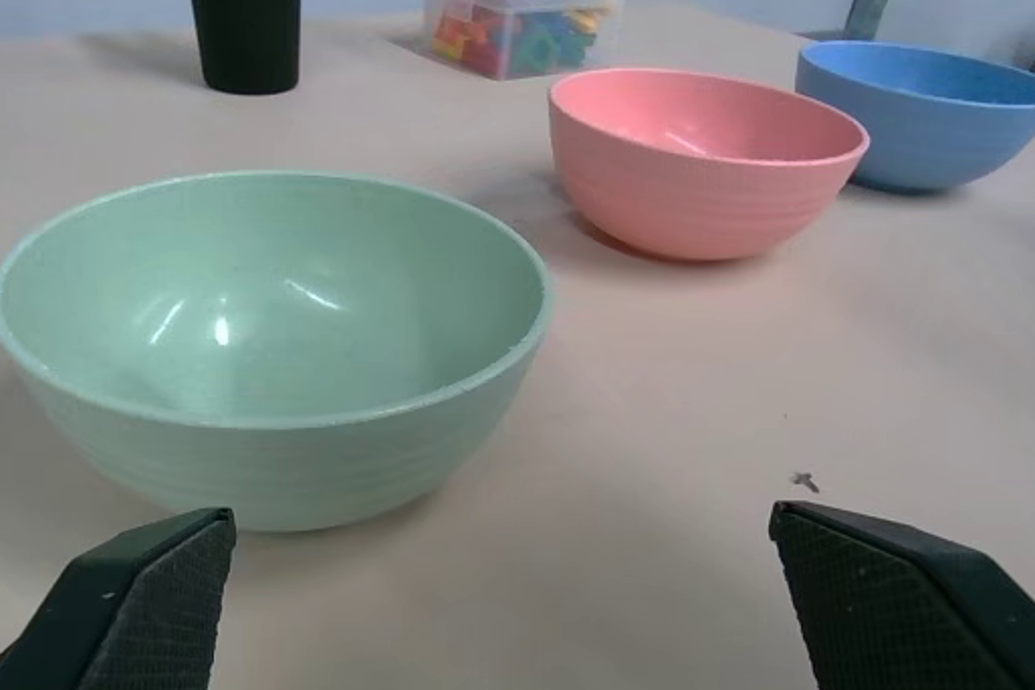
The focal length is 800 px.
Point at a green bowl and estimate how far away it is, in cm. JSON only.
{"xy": [271, 339], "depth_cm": 26.5}
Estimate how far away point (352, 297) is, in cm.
27.1
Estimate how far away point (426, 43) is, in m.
0.637
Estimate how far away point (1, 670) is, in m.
0.063
